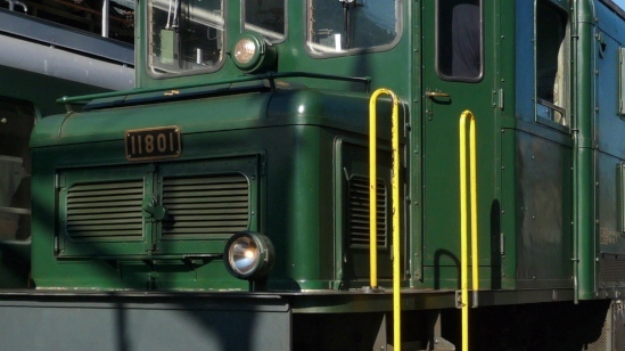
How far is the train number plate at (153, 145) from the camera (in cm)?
471.9
